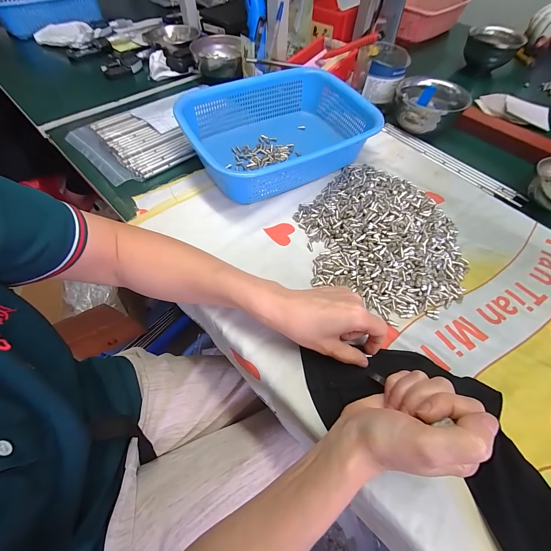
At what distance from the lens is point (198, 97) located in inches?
15.86

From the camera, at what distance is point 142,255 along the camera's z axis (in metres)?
0.27

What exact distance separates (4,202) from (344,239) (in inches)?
13.10

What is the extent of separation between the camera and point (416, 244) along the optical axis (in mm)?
335

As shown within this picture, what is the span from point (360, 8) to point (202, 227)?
702 millimetres

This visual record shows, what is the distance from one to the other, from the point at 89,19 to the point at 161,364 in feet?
3.21

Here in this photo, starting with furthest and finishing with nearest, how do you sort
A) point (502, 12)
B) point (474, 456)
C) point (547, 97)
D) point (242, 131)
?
point (502, 12), point (547, 97), point (242, 131), point (474, 456)

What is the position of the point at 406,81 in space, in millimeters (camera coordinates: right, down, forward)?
(247, -365, 491)

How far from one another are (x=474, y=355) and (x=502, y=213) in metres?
0.25

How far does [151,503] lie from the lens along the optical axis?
33.3cm

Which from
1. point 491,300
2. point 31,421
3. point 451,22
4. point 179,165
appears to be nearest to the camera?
point 31,421

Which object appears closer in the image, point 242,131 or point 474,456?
point 474,456

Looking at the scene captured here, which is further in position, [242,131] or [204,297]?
[242,131]

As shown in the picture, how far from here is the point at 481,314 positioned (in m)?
0.31

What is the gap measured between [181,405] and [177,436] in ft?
0.15

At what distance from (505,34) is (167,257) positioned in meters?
0.91

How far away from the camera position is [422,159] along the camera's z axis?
0.44 metres

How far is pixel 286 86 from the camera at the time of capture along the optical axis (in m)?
0.46

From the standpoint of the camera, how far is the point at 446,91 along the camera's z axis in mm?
471

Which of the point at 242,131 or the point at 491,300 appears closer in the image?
the point at 491,300

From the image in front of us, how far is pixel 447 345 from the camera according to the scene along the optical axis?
28.5 centimetres

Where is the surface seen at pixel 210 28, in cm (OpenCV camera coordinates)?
(-16.1, -60.7, 64.1)

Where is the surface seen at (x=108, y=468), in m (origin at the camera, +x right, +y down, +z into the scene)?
(-0.194, 0.224, 0.302)
